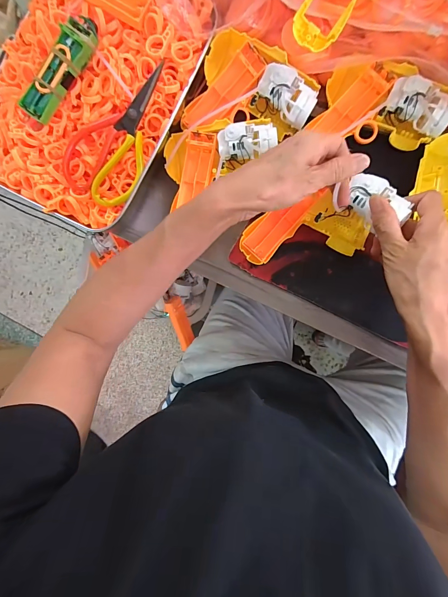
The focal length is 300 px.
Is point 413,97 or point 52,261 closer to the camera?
point 413,97

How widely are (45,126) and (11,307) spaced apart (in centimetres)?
107.5

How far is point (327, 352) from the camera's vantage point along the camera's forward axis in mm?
1004

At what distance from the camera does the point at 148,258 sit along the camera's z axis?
254 millimetres

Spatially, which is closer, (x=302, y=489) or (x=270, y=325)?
(x=302, y=489)

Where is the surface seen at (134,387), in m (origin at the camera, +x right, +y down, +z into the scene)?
(-0.331, 0.331, 1.100)

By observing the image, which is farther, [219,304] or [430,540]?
[219,304]

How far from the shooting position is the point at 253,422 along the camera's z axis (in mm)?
264

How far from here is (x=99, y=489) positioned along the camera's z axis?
18.2 centimetres

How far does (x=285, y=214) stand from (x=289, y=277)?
2.93 inches

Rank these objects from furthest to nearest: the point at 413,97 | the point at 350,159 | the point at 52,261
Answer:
1. the point at 52,261
2. the point at 413,97
3. the point at 350,159

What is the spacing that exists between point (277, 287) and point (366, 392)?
27.7cm

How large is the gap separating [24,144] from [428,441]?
536 mm

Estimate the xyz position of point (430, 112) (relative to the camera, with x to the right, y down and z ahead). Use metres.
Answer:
(0.216, -0.195, 0.311)

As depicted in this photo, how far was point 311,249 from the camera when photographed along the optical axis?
0.363m

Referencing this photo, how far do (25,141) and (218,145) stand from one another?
0.753ft

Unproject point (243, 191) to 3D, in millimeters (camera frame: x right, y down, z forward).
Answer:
(15, -84, 233)

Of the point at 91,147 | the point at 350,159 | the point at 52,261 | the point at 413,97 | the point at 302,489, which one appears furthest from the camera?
the point at 52,261

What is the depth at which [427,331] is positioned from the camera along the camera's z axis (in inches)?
9.94

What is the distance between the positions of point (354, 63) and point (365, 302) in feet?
0.893

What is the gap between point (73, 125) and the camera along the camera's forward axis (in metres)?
0.359

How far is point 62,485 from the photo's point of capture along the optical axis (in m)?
0.177

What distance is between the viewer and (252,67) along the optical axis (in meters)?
0.333
